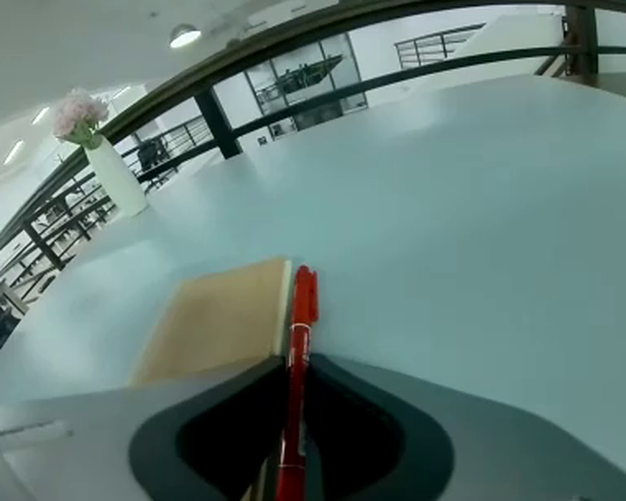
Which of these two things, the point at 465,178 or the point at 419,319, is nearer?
the point at 419,319

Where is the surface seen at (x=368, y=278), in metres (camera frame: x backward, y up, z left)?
(-0.151, -0.017, -0.034)

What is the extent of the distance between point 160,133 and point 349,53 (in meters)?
5.01

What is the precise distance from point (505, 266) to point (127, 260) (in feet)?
1.42

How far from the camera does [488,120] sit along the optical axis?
0.906 ft

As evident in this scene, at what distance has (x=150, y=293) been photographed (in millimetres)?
228

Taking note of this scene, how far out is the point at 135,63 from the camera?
3.00 m

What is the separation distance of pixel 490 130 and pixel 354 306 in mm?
287

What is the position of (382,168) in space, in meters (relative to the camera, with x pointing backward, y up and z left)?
(-0.263, 0.091, -0.077)

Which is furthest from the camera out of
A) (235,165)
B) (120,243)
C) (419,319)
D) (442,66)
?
(442,66)

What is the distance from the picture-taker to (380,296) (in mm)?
139

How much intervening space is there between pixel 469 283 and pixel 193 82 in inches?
33.14

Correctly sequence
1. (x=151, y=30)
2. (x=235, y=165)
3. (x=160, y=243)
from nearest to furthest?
1. (x=160, y=243)
2. (x=235, y=165)
3. (x=151, y=30)

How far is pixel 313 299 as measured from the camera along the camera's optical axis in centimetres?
13.8

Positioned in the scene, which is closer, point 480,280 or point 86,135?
point 480,280

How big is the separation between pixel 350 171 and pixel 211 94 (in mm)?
634

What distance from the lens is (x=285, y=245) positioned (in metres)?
0.21

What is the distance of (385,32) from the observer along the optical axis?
4.75 m

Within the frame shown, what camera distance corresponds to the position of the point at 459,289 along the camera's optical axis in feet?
0.40

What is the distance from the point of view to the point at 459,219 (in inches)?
6.34

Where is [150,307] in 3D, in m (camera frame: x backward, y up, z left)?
(-0.207, -0.056, 0.154)

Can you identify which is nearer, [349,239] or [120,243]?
[349,239]

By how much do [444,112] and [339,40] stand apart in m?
6.91
